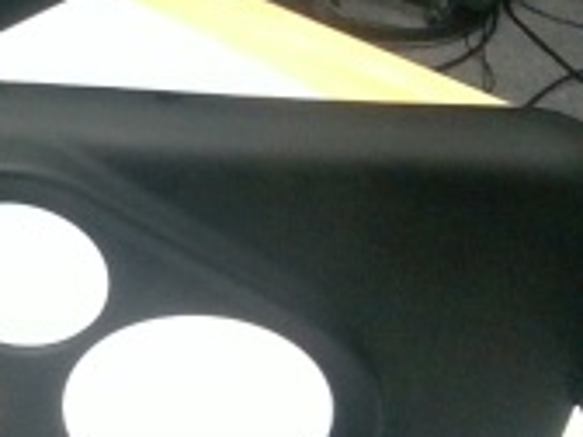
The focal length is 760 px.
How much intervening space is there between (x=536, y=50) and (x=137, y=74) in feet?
4.57

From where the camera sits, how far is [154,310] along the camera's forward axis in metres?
0.08

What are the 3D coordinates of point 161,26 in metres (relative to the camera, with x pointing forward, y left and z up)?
(0.534, 0.094, 0.140)

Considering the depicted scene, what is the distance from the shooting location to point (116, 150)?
2.72 inches

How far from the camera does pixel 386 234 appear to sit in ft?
0.25

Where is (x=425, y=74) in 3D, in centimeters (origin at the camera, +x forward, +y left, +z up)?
(53.7, -8.9, 9.9)

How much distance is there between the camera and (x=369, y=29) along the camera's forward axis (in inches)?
66.29

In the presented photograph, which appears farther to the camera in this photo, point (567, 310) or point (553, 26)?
point (553, 26)

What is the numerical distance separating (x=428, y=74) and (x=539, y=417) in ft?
1.53

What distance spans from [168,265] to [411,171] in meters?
0.03

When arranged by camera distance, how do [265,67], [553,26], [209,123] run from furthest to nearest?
[553,26]
[265,67]
[209,123]

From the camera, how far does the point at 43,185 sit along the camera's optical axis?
0.224ft

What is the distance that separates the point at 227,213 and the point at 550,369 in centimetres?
3.9

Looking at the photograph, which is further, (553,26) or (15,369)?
(553,26)

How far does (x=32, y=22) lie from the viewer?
52.6 cm

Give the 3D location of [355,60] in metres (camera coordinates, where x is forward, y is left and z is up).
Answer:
(0.547, -0.044, 0.113)

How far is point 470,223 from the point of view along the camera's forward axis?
7.7 centimetres

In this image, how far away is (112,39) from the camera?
51.5cm

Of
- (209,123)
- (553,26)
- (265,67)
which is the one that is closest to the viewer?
(209,123)

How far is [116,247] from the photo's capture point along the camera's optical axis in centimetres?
7.2

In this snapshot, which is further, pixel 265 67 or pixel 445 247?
pixel 265 67
